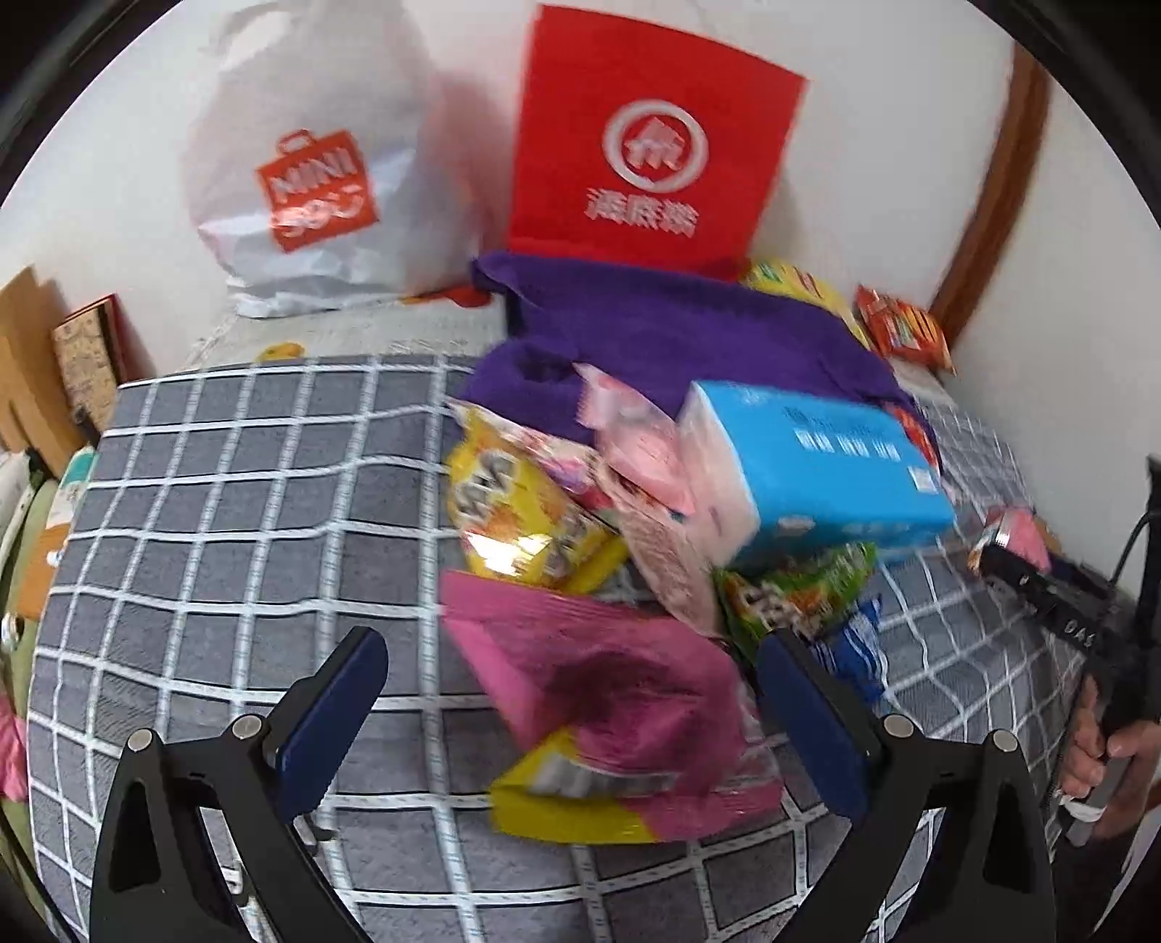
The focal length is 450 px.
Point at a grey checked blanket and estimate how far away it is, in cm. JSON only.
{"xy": [260, 512], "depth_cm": 18.2}
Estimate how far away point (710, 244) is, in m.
0.348
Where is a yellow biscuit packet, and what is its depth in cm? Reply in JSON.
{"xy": [522, 532], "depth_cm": 16.0}
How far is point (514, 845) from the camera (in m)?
0.115
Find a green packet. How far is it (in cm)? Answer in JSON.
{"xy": [807, 594], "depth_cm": 15.5}
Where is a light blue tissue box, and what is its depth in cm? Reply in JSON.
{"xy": [788, 473], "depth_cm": 17.2}
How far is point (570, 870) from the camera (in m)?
0.112
